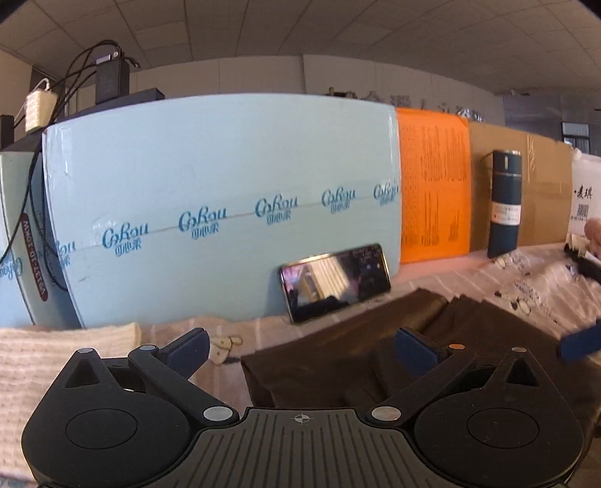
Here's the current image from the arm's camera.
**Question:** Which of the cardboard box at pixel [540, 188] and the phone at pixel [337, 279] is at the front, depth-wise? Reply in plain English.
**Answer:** When the cardboard box at pixel [540, 188] and the phone at pixel [337, 279] are compared by distance to the camera, the closer is the phone.

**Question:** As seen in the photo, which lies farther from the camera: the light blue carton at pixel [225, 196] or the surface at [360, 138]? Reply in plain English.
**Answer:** When the light blue carton at pixel [225, 196] and the surface at [360, 138] are compared by camera distance, the farther is the surface at [360, 138].

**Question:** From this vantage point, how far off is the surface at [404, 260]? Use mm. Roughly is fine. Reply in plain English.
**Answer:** From where the picture was taken, the surface at [404, 260] is about 502 mm away.

